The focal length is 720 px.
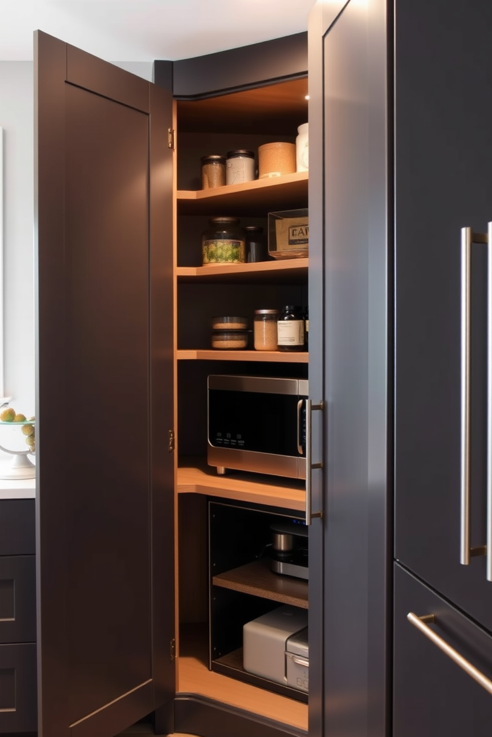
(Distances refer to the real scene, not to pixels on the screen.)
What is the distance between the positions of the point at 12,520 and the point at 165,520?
1.52ft

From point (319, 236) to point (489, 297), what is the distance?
0.91 m

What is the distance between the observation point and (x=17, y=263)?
2.73 metres

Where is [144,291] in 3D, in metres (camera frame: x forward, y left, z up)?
(2.24, 0.31, 0.24)

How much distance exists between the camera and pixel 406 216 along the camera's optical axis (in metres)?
1.17

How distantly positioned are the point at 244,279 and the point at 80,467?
930 mm

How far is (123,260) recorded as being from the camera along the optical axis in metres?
2.16

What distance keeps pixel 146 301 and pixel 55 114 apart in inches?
22.9

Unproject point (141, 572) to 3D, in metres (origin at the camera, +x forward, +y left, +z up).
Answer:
(2.23, 0.32, -0.63)

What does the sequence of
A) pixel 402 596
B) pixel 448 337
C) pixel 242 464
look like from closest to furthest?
pixel 448 337
pixel 402 596
pixel 242 464

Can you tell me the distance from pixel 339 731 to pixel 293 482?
922 millimetres

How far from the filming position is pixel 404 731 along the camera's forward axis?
1177mm

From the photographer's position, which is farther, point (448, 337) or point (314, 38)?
point (314, 38)

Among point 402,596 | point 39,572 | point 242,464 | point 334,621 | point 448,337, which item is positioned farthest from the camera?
point 242,464

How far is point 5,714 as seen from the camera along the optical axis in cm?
218

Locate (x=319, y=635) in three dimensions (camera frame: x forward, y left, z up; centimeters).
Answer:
(170, -17, -64)

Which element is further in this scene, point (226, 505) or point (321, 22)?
point (226, 505)

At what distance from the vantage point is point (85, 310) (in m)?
2.04

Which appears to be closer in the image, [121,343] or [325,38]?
[325,38]

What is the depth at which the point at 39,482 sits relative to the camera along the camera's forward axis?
6.35ft

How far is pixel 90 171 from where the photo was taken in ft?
6.76

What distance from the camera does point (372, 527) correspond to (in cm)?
134

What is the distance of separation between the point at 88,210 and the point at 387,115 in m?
1.05
